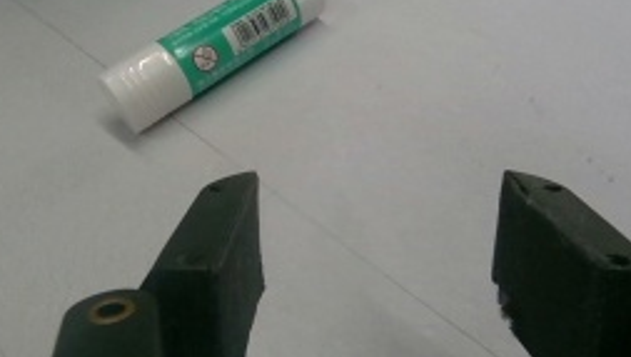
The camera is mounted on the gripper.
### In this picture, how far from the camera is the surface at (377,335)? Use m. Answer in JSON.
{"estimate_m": 0.147}

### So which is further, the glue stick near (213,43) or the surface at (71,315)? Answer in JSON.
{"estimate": "glue stick near (213,43)"}

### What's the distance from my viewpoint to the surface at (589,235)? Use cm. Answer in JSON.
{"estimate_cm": 7.6}

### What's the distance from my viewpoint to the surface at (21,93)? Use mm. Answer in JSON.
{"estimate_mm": 241}

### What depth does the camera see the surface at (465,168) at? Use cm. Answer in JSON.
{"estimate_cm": 17.8}

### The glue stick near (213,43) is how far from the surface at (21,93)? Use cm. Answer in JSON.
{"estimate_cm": 9.8}

